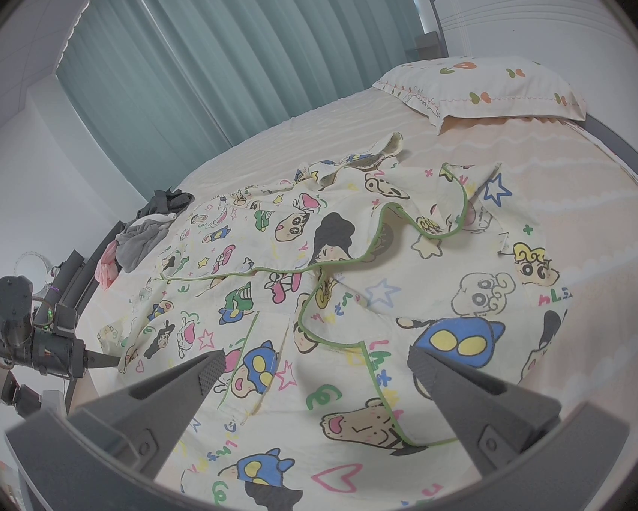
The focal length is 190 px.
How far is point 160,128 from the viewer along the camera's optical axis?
126.6cm

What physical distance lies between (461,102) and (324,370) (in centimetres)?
42.2

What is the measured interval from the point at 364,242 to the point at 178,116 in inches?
79.28

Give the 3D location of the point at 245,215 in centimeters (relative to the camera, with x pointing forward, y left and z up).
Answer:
(29.1, 11.6, 6.3)

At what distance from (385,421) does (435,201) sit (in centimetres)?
18.0

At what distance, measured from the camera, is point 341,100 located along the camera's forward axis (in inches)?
32.40

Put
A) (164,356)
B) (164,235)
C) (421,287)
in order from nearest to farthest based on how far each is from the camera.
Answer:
(421,287) < (164,356) < (164,235)

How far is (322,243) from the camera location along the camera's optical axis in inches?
6.34

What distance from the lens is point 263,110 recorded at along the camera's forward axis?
1.202 meters

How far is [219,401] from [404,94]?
730 millimetres

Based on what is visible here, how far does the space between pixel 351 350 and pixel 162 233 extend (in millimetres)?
641

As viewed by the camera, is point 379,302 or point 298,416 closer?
point 298,416

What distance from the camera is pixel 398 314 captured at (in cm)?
12.0

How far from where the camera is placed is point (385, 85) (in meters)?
0.603

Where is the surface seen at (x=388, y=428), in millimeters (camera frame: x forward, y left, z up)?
(74, -36, -86)

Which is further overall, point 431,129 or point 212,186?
point 212,186

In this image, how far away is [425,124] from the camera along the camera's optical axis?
11.84 inches

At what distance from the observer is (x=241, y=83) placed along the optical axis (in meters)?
1.042

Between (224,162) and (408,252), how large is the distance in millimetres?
1011

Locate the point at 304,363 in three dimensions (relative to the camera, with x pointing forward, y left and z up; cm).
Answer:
(11.7, 0.9, -7.1)

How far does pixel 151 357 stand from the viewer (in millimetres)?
183

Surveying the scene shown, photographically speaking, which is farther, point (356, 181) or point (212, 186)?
point (212, 186)

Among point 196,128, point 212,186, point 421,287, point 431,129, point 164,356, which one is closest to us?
point 421,287
